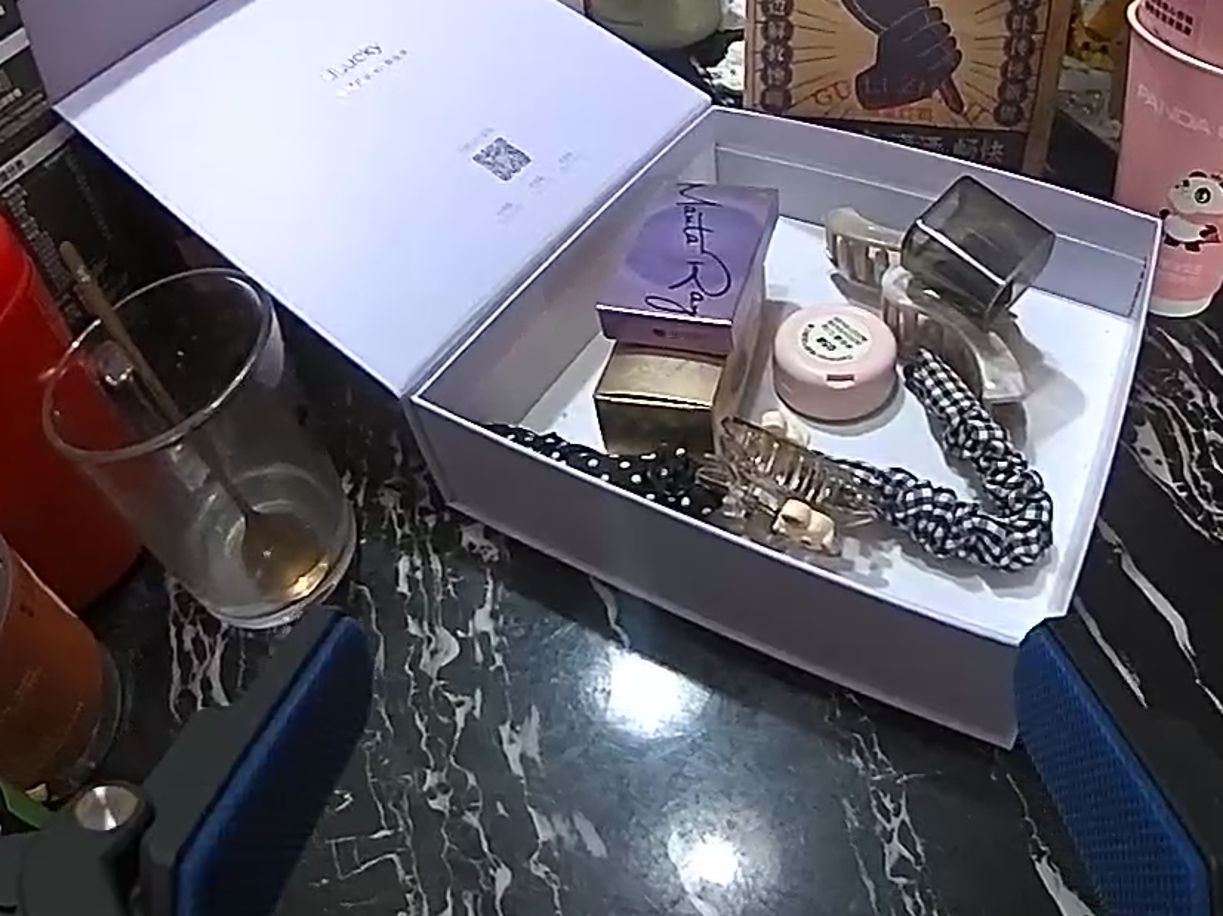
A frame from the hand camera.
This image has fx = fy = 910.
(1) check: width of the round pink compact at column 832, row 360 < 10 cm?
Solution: Yep
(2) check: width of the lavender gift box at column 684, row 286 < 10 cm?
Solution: Yep
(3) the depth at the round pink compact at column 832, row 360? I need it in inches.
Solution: 13.5 in, roughly.
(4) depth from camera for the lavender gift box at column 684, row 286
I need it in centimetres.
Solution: Its depth is about 33.0 cm.
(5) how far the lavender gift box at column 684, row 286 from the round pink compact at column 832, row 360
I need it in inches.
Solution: Estimated: 2.5 in.
